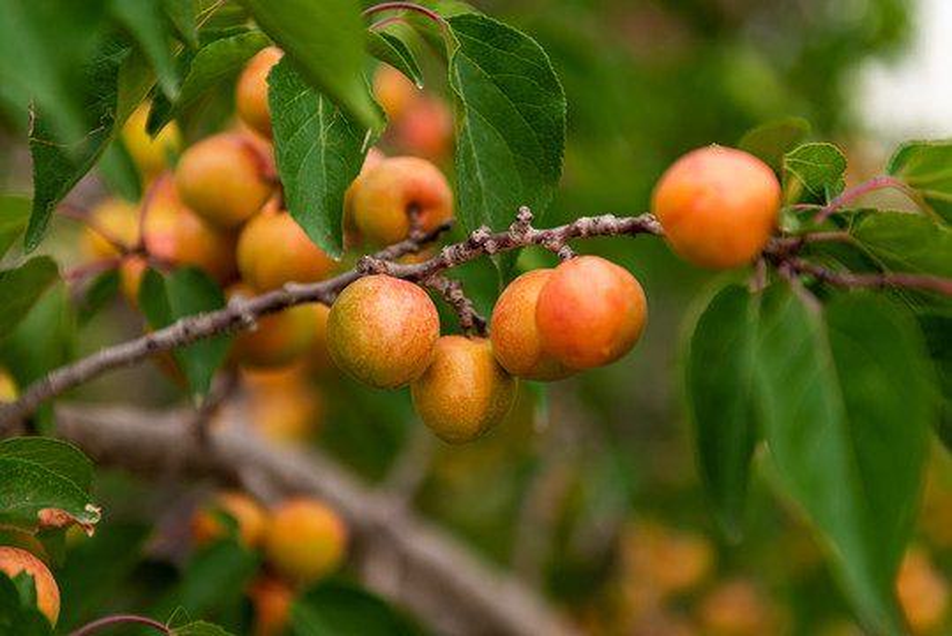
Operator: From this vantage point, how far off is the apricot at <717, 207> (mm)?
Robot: approximately 373 mm
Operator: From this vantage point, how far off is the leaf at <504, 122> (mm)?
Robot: approximately 449 mm
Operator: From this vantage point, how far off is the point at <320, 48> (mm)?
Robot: approximately 368 mm
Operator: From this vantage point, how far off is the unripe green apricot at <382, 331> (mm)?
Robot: approximately 415 mm
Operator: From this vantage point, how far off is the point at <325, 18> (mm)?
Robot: approximately 366 mm
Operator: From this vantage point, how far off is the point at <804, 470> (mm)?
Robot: approximately 351 mm
